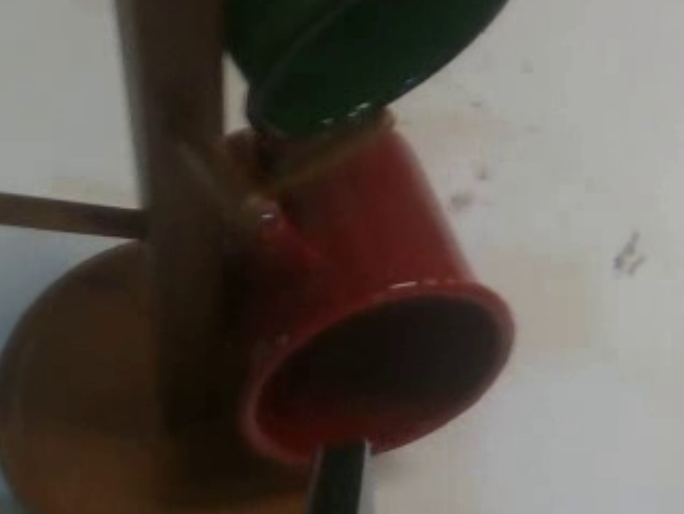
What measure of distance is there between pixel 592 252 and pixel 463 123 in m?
0.091

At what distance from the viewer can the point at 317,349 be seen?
48.9 centimetres

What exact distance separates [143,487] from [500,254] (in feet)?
0.625

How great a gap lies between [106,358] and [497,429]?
0.159m

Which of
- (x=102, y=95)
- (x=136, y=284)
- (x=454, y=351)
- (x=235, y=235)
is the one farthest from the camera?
(x=102, y=95)

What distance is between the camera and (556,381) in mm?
545

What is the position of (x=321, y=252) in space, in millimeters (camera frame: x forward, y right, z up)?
(417, -7, 1)

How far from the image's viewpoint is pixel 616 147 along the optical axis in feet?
2.031

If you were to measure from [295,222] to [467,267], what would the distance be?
59mm

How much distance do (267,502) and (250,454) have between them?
0.064ft

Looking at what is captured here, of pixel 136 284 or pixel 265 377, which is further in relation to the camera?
pixel 136 284

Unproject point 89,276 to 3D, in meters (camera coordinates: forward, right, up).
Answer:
(0.534, -0.102, -0.008)

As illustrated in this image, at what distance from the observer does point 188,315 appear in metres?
0.432

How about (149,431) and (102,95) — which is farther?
(102,95)

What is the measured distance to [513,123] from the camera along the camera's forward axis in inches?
24.51

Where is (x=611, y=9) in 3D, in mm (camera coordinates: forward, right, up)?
(671, 141, 129)

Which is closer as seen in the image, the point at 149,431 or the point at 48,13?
the point at 149,431

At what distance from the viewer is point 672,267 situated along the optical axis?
1.910 ft

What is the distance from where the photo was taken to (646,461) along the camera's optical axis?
1.730ft

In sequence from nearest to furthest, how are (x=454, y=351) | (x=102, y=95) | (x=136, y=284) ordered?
(x=454, y=351) < (x=136, y=284) < (x=102, y=95)

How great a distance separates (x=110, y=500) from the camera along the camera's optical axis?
1.596 ft

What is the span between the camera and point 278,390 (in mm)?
464

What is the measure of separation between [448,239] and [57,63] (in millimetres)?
264
